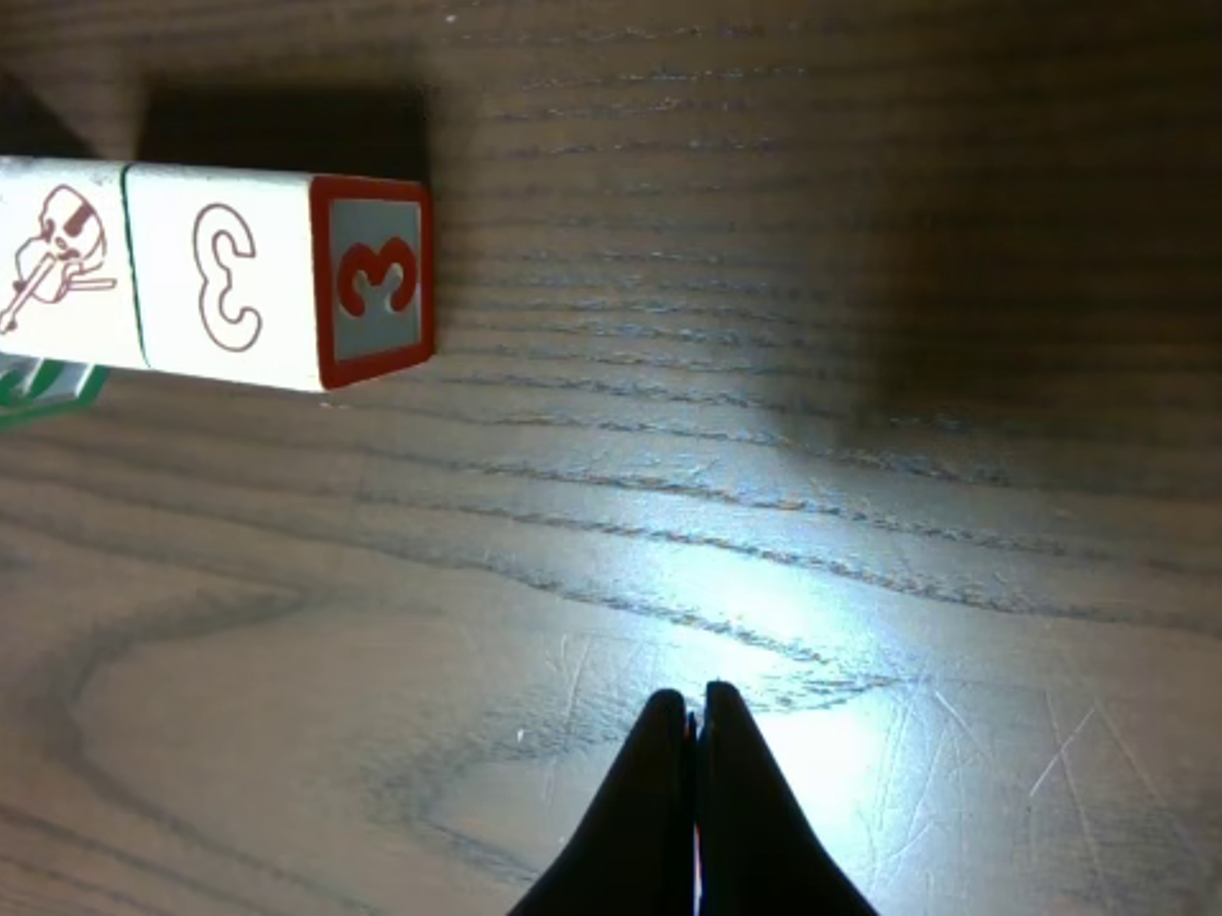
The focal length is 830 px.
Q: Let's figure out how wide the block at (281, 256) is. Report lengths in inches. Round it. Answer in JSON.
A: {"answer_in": 1}
